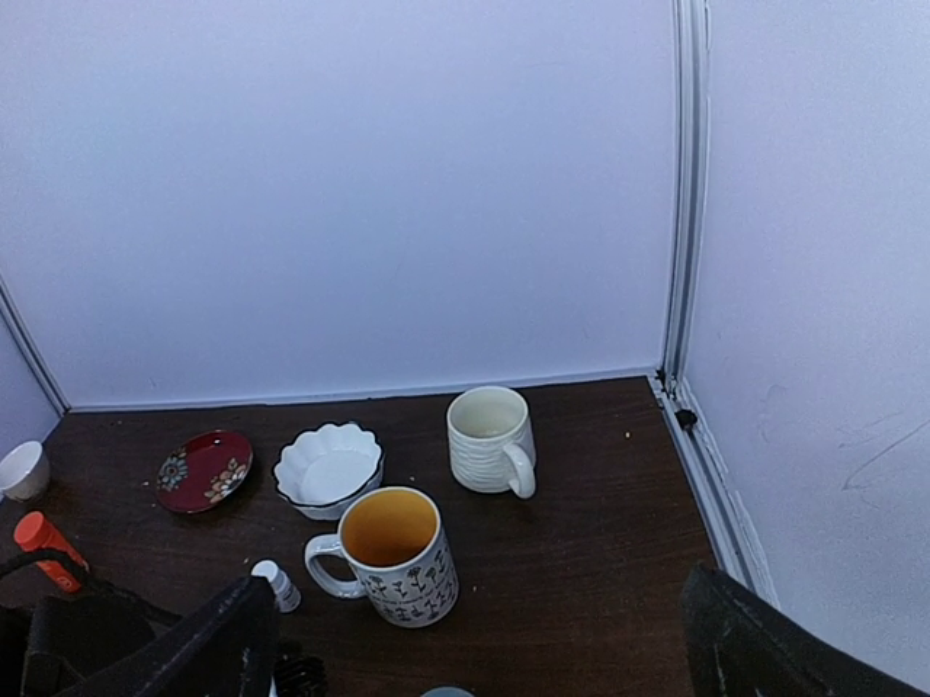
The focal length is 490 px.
How deep is the flowered mug seen at [393, 543] relative to the fingertips, in the gripper's pointing direction (metres)? Number only. 0.256
The small white bottle closer than 0.6 m to the fingertips? Yep.
Please report the left/right offset of the flowered mug seen at [393, 543] from the gripper. Use metres. 0.076 left
